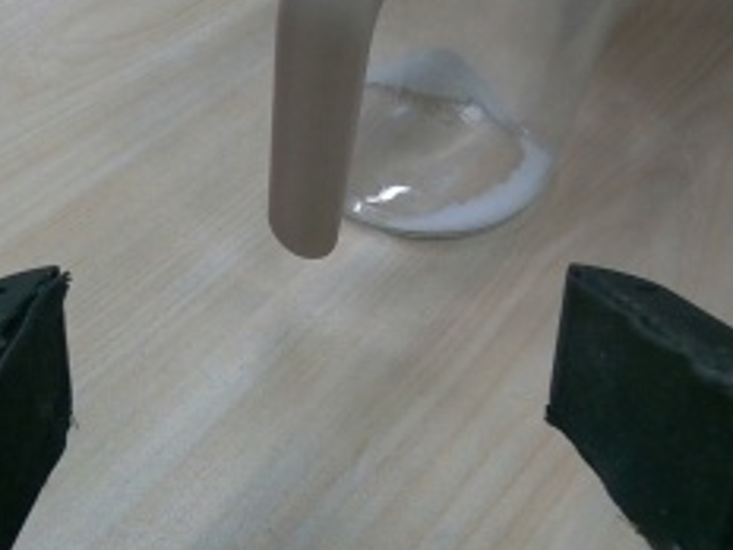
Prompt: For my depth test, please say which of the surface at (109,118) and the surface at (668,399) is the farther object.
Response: the surface at (109,118)

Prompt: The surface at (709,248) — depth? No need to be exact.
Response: approx. 20 centimetres

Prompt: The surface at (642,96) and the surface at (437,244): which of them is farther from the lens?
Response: the surface at (642,96)

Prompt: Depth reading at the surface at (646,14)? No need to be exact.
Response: approx. 28 centimetres

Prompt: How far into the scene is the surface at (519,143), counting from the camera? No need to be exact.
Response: approx. 21 centimetres

